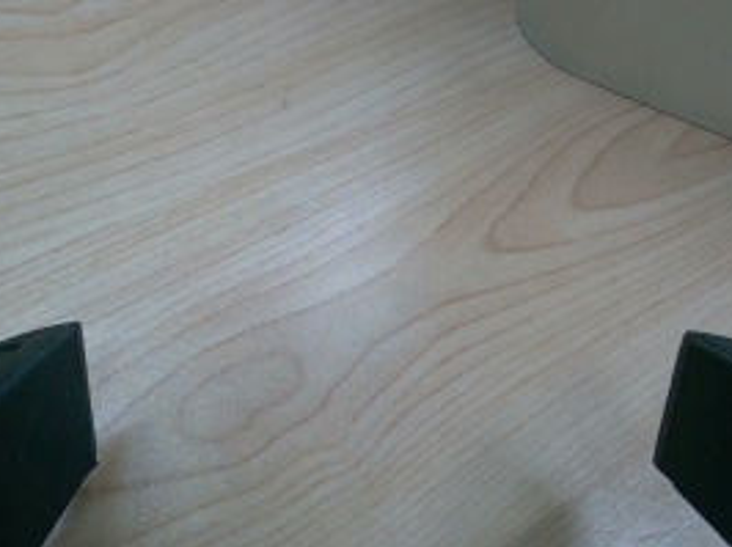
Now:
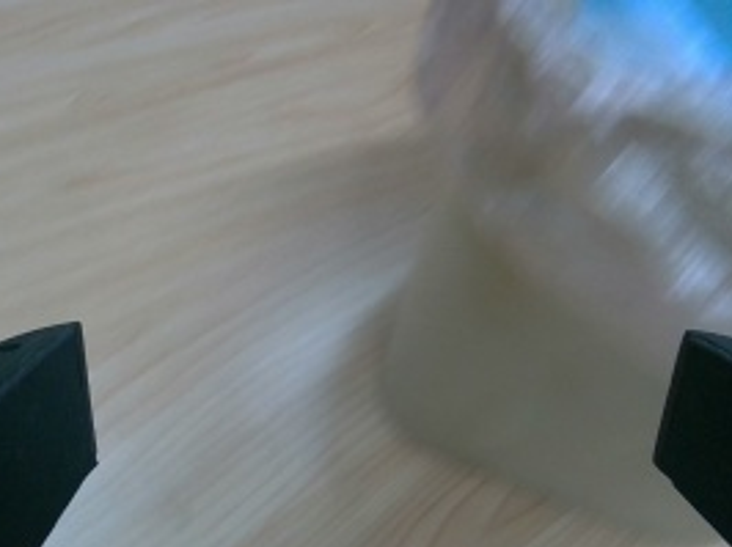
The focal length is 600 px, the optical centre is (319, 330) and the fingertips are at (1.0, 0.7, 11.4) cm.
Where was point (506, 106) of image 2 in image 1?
out of view
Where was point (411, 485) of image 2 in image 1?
[566, 106]
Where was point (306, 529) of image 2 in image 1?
[437, 127]
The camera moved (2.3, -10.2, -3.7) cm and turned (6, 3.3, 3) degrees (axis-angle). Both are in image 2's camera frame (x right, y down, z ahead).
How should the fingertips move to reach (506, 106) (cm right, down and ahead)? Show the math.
Match in image 1: out of view, so can't triangulate
Depth: about 13.9 cm
Right of the camera = (x - centre x) * depth / focal length = (506 - 319) * 13.9 / 600 = 4.3 cm
Down from the camera = (y - centre y) * depth / focal length = (106 - 330) * 13.9 / 600 = -5.2 cm
Offset = (right, down, depth) - fingertips = (4.3, -5.2, 13.9) - (1.0, 0.7, 11.4) = (3.3, -5.9, 2.5) cm
Between the fingers? no
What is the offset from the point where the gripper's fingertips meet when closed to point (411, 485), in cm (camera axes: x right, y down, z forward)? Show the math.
Match in image 1: (566, 106)
Lens distortion: small
Corrected for the turn = (566, 106) rotated by (-6, -3.3, -3) degrees = (509, 168)
Shift in y = 168 - 485 = -317 px
Pixels from centre = 168 - 330 = -162 px
Depth = (focal length * move down - pixels from centre * move ahead) / shift = (600 * (-10.2) - (-162) * (-3.7)) / (-317) = (-6120 - 599.4) / (-317) = -6719.4 / (-317) = 21.2 cm
Right of the camera = (x - centre x) * depth / focal length = (411 - 319) * 21.2 / 600 = 3.3 cm
Down from the camera = (y - centre y) * depth / focal length = (485 - 330) * 21.2 / 600 = 5.5 cm
Offset = (right, down, depth) - fingertips = (3.3, 5.5, 21.2) - (1.0, 0.7, 11.4) = (2.3, 4.8, 9.8) cm
Between the fingers? no
